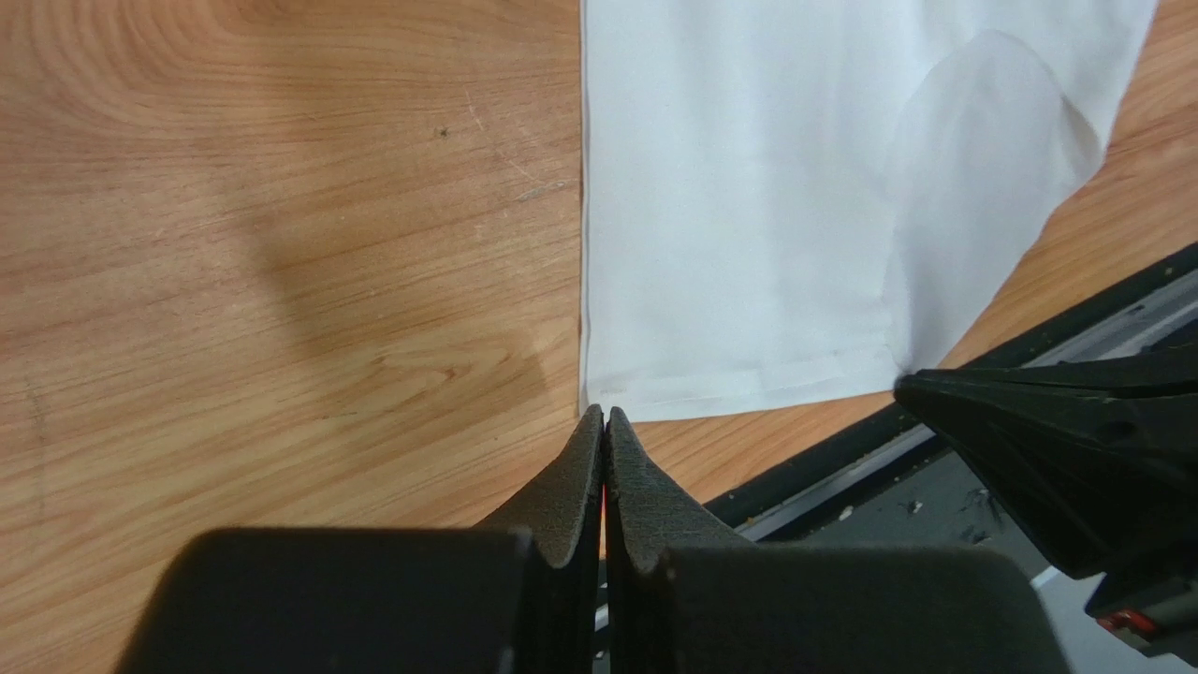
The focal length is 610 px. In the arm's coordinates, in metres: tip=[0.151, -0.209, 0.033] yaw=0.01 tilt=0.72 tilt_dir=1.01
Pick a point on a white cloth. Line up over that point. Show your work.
White cloth: pixel (842, 146)
Going straight down, the gripper lands at: (564, 384)
Gap right in the image ≈ 0.094 m
Gap up in the image ≈ 0.066 m
Image right, in the arm's axes = (cos(yaw), sin(yaw)) = (cos(0.01), sin(0.01)) = (1.000, 0.010)
Image up, in the arm's axes = (-sin(yaw), cos(yaw)) = (-0.010, 1.000)
Move = gap right * image right + gap up * image up = 0.094 * (1.000, 0.010) + 0.066 * (-0.010, 1.000) = (0.093, 0.067) m
New position = tip + move = (0.151, -0.209) + (0.093, 0.067) = (0.244, -0.142) m
Length of the move = sqrt(0.093^2 + 0.067^2) = 0.115 m
Lined up before moving (within 0.02 m)? 0.115 >= 0.02, so no
